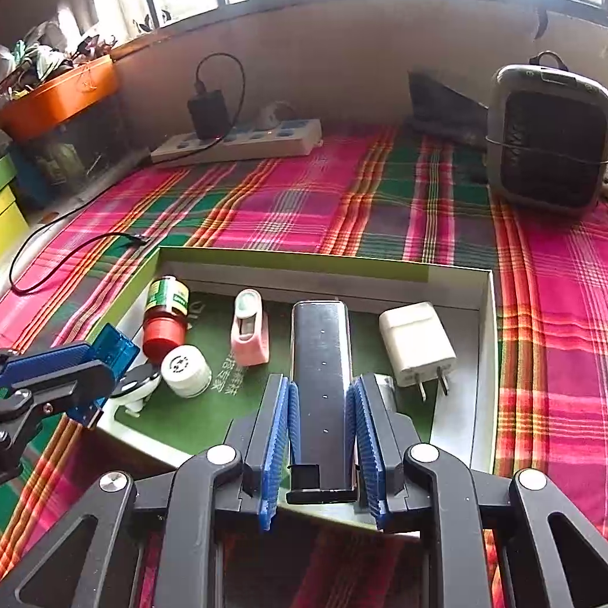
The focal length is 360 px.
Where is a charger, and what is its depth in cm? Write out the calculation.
Pixel: (416, 339)
Opposite edges: (406, 305), (429, 381)
Apparent span = √((429 − 406)² + (381 − 305)²) = 79 px
Physical span ≈ 4.4 cm
Distance = focal length × physical span / apparent span = 360 × 4.4 / 79 = 20.1 cm
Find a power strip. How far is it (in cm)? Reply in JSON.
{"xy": [239, 141], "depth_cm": 43.8}
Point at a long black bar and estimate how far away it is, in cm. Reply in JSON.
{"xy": [323, 383], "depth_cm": 12.2}
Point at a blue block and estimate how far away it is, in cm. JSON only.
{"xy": [113, 351], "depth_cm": 15.6}
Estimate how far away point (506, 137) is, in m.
0.253
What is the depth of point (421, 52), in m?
0.373
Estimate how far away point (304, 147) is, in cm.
41.9
